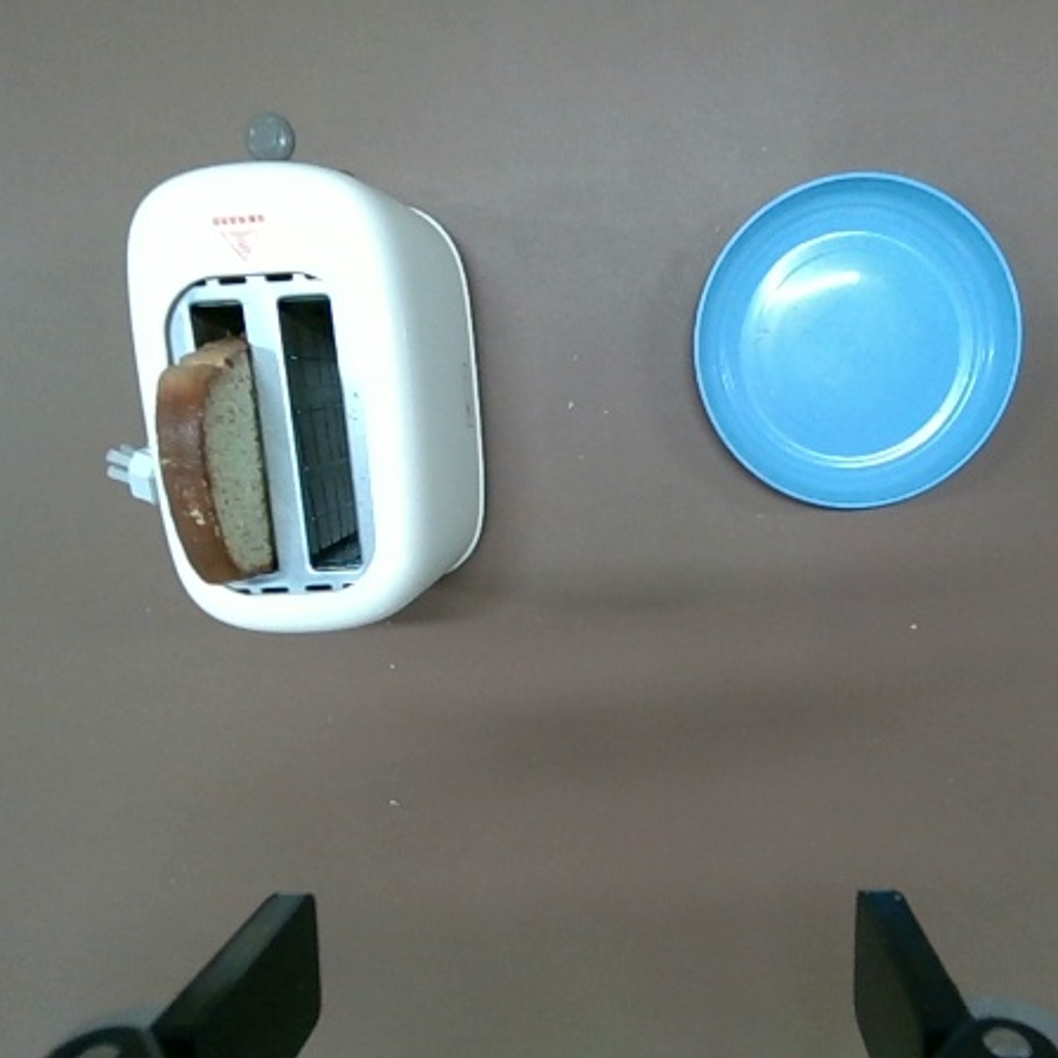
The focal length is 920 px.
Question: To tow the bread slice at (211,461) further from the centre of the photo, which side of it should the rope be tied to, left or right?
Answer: left

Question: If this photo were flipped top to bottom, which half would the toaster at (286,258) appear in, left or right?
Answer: left

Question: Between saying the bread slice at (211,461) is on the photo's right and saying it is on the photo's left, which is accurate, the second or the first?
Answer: the second

